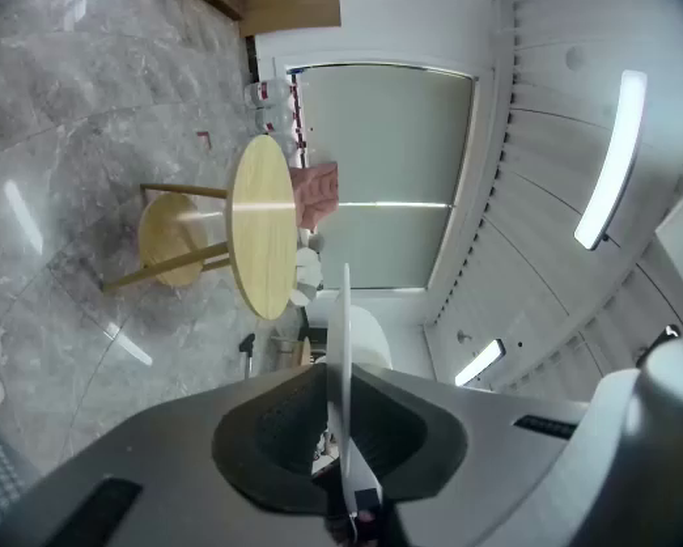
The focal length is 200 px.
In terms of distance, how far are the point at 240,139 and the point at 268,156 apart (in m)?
1.47

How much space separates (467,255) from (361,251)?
1.66m

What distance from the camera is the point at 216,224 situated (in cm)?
123.9

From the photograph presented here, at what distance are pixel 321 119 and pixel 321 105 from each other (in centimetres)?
16.0

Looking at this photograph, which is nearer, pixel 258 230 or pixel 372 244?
pixel 258 230

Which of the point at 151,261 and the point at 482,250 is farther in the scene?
the point at 482,250

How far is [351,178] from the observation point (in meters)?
2.33

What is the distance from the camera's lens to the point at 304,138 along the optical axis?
1.97 meters

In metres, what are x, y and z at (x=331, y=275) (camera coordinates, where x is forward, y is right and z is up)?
(3.354, -0.168, -0.035)

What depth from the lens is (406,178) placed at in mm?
2315

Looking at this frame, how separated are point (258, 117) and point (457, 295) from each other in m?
3.69

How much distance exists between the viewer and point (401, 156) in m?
2.13

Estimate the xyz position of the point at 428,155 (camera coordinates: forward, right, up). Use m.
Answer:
(2.101, 1.080, 1.451)

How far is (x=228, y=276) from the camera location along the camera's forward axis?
1406 mm

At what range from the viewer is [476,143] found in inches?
72.90

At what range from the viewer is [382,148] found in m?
2.07
